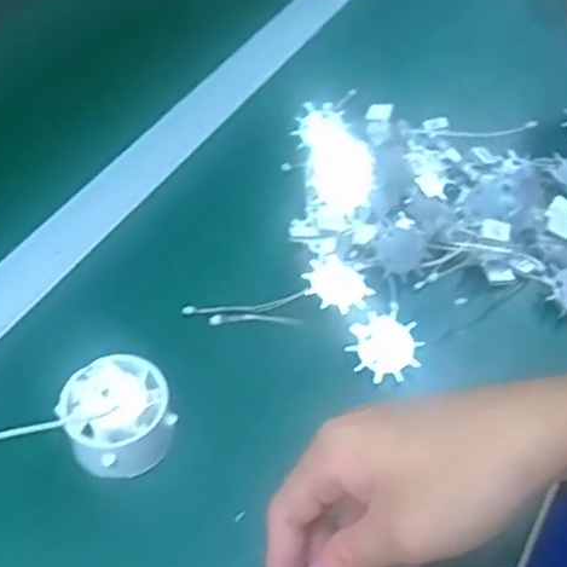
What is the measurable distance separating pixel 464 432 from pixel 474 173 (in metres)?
0.266

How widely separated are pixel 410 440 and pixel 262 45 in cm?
43.9

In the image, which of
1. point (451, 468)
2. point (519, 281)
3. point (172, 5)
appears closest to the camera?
point (451, 468)

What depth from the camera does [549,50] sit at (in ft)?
2.171

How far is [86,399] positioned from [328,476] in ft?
0.447

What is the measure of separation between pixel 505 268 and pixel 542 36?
11.98 inches

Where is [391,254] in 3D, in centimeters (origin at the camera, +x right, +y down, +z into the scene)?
(6.7, -1.8, 46.5)

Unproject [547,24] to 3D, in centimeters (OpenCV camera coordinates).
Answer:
(23.3, -22.8, 66.1)

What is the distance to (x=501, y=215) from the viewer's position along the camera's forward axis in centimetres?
47.7

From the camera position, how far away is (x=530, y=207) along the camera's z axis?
1.588 feet

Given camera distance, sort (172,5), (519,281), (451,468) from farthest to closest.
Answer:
1. (172,5)
2. (519,281)
3. (451,468)

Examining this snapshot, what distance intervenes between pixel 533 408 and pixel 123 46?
2.212 ft

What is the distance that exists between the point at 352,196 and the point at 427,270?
0.070 m

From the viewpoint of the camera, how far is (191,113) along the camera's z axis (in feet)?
1.869

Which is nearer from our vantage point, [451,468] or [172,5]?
[451,468]

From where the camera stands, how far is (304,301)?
44.8 cm

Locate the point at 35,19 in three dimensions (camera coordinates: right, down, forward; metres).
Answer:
(-0.265, -0.285, 0.853)

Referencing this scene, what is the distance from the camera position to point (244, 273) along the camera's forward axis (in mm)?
527

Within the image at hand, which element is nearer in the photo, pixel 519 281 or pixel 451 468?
pixel 451 468

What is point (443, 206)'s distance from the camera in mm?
489

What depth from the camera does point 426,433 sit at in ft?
0.949

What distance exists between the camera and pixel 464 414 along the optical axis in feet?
0.942
